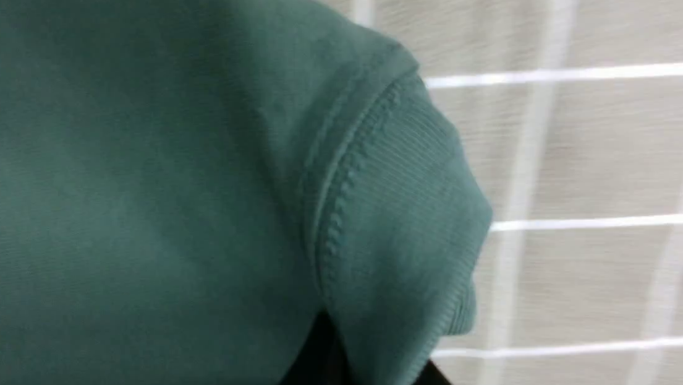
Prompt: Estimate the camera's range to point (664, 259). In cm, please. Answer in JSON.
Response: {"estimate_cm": 17.9}

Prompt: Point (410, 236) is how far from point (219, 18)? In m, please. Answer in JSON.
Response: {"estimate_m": 0.074}

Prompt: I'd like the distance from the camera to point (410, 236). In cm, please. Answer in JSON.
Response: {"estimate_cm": 9.4}

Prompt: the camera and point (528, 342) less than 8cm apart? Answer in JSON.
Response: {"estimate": false}

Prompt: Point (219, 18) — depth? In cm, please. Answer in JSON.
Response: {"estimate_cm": 13.3}

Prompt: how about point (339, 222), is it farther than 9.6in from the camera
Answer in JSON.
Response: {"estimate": false}

